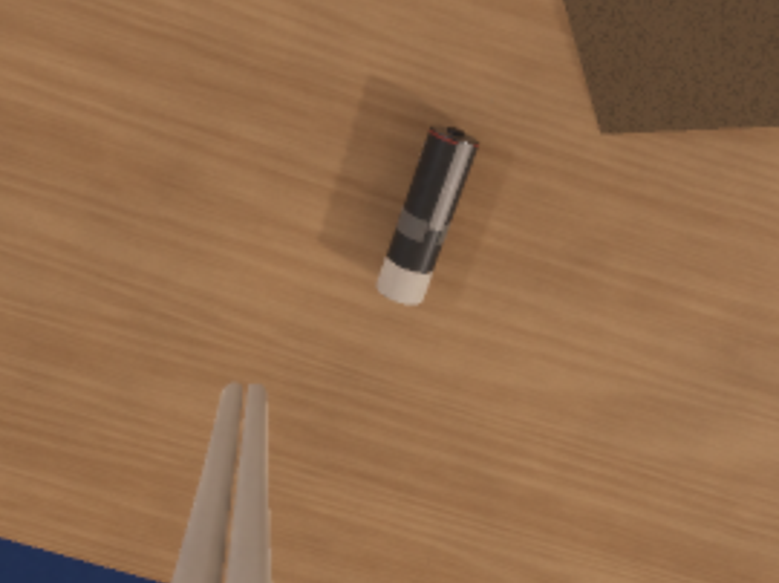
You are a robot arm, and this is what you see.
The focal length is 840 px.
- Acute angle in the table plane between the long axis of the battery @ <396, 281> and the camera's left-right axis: 72 degrees
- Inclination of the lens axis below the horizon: 66 degrees
